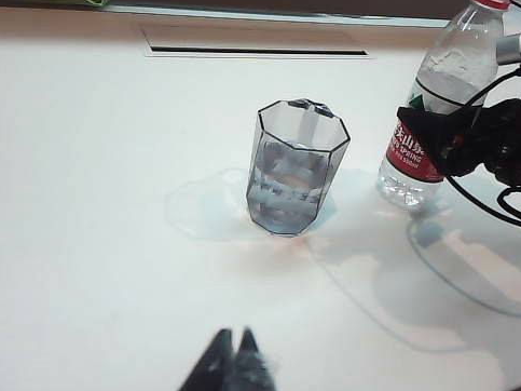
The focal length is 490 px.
**Question:** How far are the pincers' tips from the bottle at (460, 65)? Measure in m. A rough figure will do. Just the number.
**Answer:** 0.40

